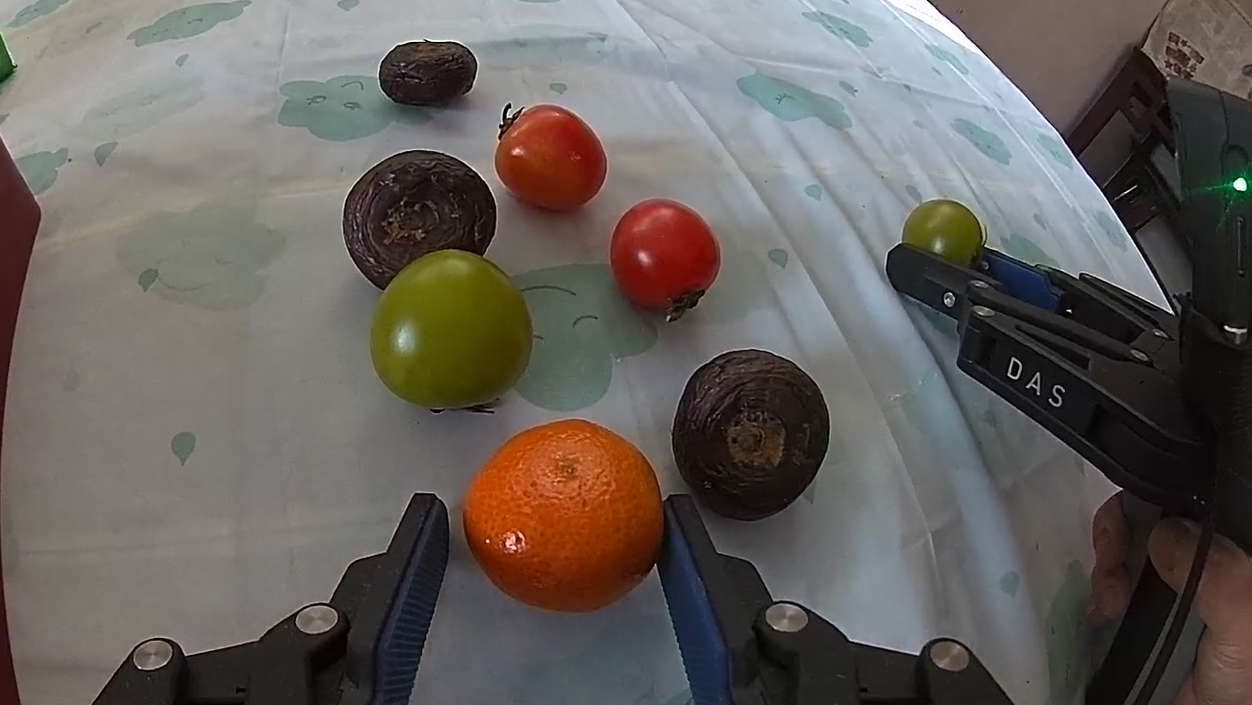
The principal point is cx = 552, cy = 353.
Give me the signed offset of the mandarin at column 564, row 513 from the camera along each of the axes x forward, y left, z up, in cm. (10.1, -0.2, -2.7)
